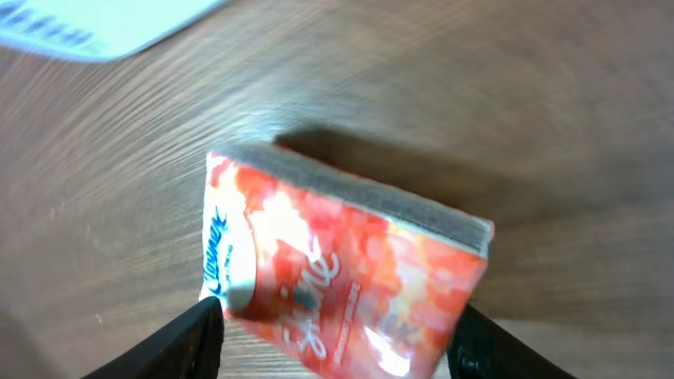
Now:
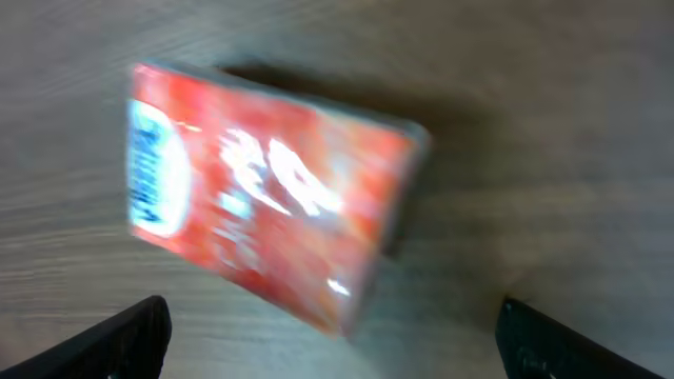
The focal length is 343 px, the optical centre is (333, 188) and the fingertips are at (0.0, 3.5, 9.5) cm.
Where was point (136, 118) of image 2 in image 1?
[210, 207]
